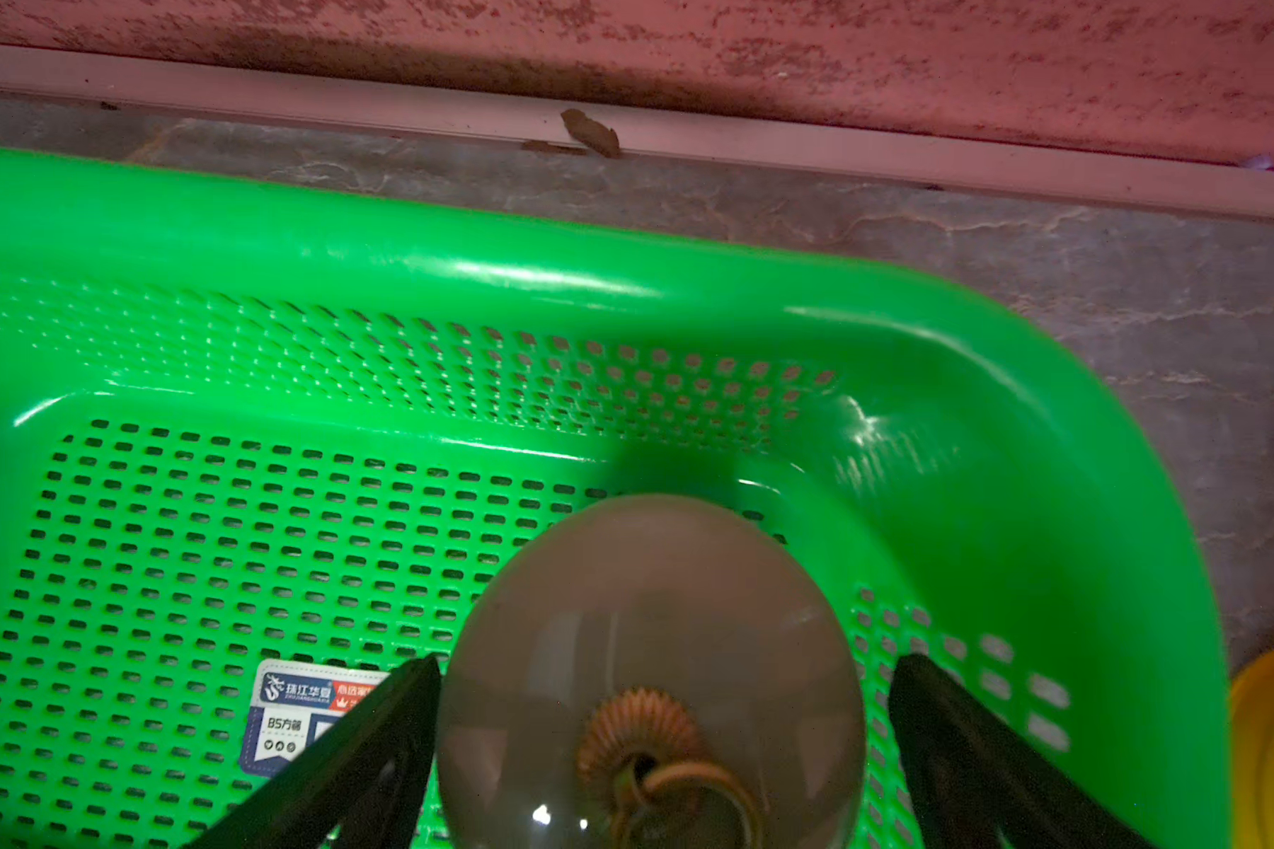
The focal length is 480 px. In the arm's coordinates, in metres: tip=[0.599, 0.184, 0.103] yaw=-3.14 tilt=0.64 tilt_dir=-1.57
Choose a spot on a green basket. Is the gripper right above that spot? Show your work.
Green basket: pixel (501, 249)
Where the gripper would land: (659, 687)
Gap right in the image ≈ -0.031 m
Gap up in the image ≈ 0.077 m
Image right, in the arm's axes = (cos(yaw), sin(yaw)) = (cos(-3.14), sin(-3.14)) = (-1.000, -0.002)
Image up, in the arm's axes = (-sin(yaw), cos(yaw)) = (0.002, -1.000)
Move = gap right × image right + gap up × image up = -0.031 × (-1.000, -0.002) + 0.077 × (0.002, -1.000) = (0.031, -0.077) m
Goal = tip + move = (0.599, 0.184) + (0.031, -0.077) = (0.630, 0.107) m
Length of the move = √(0.031² + (-0.077)²) = 0.083 m
Lined up (within 0.02 m)? 0.083 ≥ 0.02, so no
